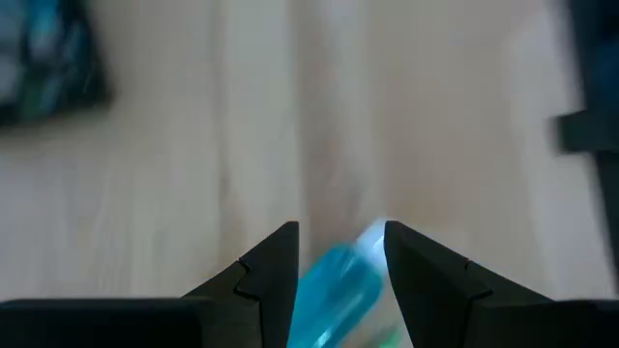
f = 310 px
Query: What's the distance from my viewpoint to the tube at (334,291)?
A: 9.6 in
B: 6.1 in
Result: B
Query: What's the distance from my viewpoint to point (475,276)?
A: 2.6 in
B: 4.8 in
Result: A
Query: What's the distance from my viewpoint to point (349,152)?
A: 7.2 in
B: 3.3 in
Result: A
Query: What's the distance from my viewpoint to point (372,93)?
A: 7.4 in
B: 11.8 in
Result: A
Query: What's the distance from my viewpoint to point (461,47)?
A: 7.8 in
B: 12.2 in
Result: A
